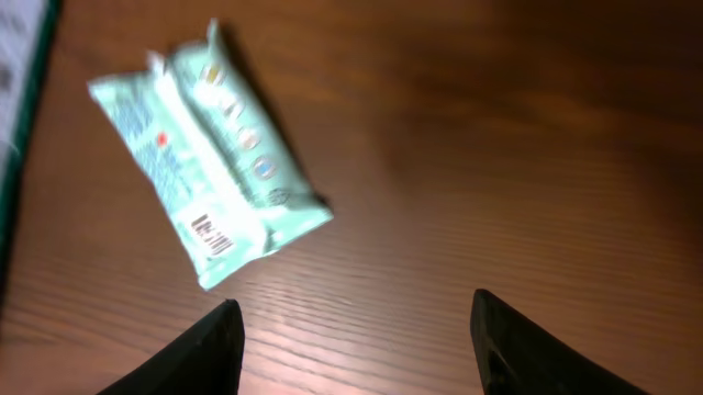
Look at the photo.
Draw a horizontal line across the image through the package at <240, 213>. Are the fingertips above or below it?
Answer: below
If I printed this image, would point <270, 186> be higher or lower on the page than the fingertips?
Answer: higher
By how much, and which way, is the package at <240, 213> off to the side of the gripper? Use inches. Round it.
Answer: left by 2
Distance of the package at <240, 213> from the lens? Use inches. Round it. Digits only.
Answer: 8
